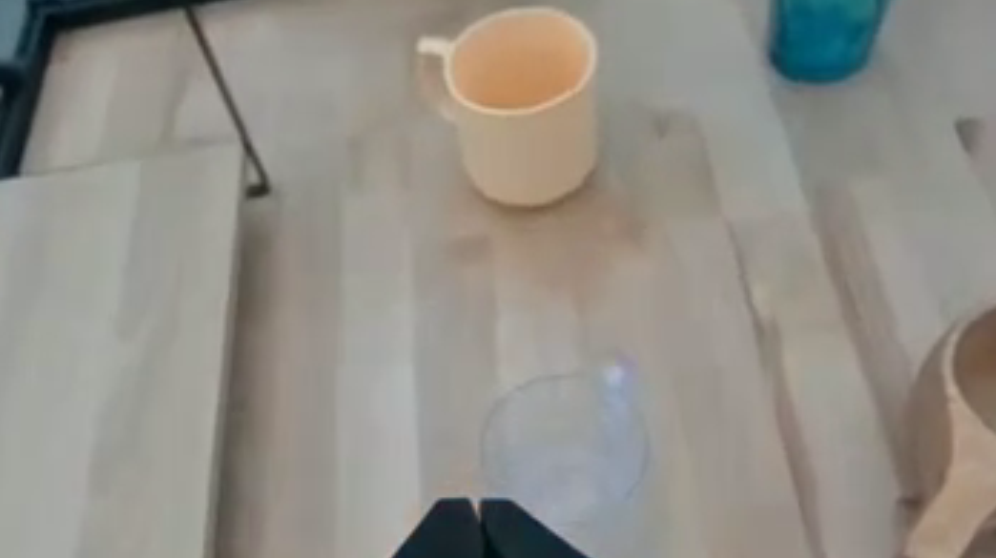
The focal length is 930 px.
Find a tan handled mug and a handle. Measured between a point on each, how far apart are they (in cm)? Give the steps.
Tan handled mug: pixel (510, 78), depth ≈ 55.8 cm
Handle: pixel (968, 496), depth ≈ 37.2 cm
Difference in the image plane ≈ 28.2 cm
Depth difference = 55.8 − 37.2 = 18.6 cm
Total distance = √(difference in the image plane² + depth difference²) = √(28.2² + 18.6²) = 33.8 cm
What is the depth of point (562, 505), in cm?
47.5
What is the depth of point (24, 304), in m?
0.559
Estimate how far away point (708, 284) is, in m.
0.523
